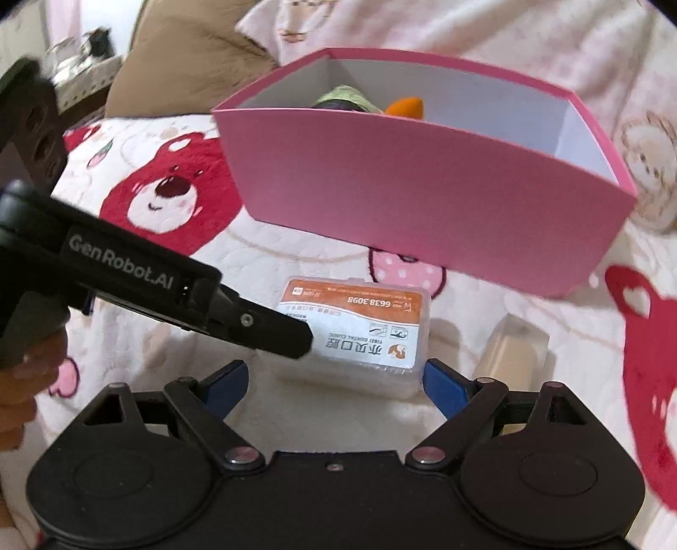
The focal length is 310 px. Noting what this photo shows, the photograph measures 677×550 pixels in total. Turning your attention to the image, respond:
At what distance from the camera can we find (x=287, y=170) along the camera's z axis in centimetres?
20.8

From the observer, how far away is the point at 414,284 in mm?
214

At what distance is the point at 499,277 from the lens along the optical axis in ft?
0.67

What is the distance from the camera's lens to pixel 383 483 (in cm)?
5.2

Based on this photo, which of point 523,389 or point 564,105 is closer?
point 523,389

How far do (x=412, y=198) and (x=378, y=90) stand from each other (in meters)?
0.21

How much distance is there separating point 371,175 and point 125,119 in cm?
67.5

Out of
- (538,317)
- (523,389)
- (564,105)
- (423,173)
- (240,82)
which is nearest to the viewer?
(523,389)

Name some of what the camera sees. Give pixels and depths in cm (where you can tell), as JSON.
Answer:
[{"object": "pink box", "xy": [423, 195], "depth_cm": 18.1}, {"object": "clear plastic case", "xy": [360, 334]}]

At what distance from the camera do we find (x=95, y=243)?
66 mm

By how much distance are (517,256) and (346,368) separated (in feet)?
0.45

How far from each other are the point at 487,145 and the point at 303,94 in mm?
223

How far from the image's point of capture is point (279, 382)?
17.7cm

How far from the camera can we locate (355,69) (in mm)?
295

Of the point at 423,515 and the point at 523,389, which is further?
the point at 523,389

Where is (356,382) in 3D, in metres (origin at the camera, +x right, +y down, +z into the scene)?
(0.011, 0.043, 0.151)

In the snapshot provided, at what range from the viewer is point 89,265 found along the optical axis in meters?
0.07

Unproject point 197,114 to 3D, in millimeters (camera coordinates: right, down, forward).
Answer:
(-231, -309, 442)
